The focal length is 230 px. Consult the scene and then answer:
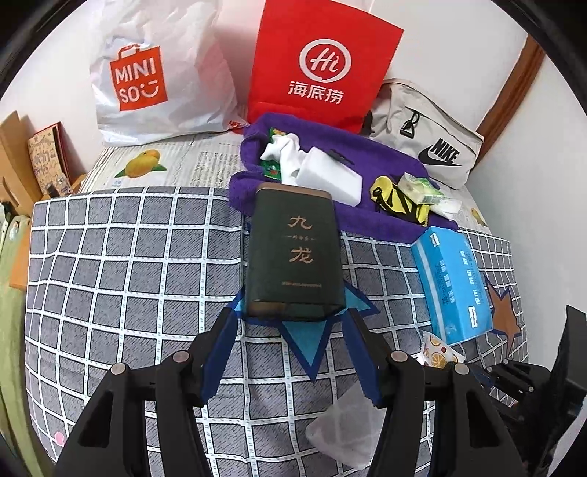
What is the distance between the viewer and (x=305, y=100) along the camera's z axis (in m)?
0.331

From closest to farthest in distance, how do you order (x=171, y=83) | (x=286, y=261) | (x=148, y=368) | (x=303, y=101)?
(x=148, y=368) < (x=286, y=261) < (x=171, y=83) < (x=303, y=101)

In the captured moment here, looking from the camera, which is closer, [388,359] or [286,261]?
[388,359]

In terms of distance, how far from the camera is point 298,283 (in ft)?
0.553

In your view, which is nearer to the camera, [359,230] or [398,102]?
[359,230]

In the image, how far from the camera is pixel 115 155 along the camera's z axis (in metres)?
0.270

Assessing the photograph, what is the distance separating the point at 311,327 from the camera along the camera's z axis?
216 millimetres

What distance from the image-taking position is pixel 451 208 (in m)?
0.305

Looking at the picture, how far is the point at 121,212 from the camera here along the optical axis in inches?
8.25

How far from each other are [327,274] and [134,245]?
0.205m

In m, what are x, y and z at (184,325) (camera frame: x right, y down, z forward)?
(-0.099, 0.066, 0.188)

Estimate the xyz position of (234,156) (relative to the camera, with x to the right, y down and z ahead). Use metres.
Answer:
(-0.084, -0.151, 0.316)

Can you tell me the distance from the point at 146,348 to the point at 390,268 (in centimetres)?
29.5

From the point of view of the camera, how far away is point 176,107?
240 millimetres

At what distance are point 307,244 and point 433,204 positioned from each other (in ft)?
0.918

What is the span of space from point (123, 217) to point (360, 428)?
13.58 inches

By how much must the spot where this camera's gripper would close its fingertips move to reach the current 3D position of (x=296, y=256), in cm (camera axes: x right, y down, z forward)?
(0.6, -3.3, 4.9)

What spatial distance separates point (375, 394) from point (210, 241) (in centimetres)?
21.0

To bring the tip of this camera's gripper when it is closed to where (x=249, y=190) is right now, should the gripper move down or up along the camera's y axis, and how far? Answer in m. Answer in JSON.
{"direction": "up", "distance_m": 0.099}

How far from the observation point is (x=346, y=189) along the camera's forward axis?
261 millimetres

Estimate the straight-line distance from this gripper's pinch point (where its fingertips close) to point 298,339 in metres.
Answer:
0.091

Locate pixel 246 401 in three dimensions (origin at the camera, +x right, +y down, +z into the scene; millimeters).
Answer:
(-36, 122, 158)

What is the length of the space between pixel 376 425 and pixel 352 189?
0.899 feet

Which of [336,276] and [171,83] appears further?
[171,83]

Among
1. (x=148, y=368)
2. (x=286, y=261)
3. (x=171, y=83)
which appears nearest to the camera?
(x=148, y=368)

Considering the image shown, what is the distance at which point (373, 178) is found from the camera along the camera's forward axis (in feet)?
1.180

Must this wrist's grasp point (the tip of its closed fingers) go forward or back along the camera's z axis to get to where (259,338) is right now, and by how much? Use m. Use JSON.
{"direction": "forward", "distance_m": 0.069}
